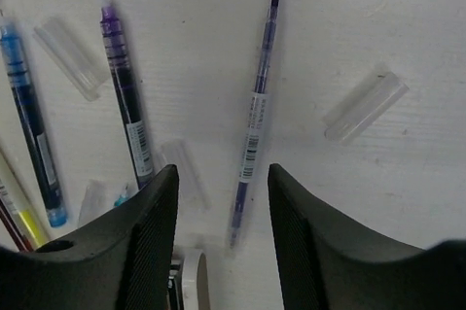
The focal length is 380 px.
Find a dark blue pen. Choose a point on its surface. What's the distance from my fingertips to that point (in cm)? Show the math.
Where the fingertips would meet: pixel (223, 164), depth ≈ 14.9 cm
Dark blue pen: pixel (11, 45), depth ≈ 19.1 cm
Forward = object depth - fingertip depth = 19.1 - 14.9 = 4.2 cm
Right of the fingertips ≈ -10.7 cm
Down from the fingertips ≈ -5.5 cm
Distance = √(forward² + right² + down²) = √(4.2² + (-10.7)² + (-5.5)²) = 12.7 cm
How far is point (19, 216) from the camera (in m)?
0.225
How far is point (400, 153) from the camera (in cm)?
19.2
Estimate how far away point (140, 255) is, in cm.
7.2
